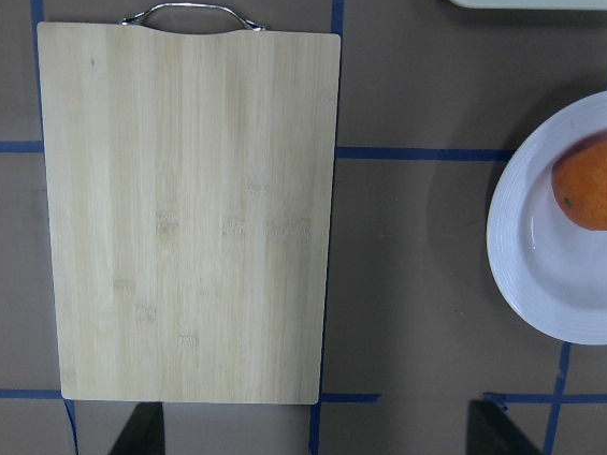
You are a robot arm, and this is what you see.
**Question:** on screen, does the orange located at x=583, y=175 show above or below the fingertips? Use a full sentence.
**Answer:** The orange located at x=583, y=175 appears above the fingertips in the image.

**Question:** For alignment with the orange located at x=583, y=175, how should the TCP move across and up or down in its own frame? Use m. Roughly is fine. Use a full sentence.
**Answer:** In the gripper's own frame, pointing the fingers straight at the orange located at x=583, y=175 calls for a shift of 0.23 m to the right and 0.08 m up.

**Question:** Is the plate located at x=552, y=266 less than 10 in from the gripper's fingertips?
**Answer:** No

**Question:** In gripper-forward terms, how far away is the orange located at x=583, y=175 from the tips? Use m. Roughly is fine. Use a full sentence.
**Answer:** Along the tool axis, the orange located at x=583, y=175 sits beyond the tool tip by 0.24 m.

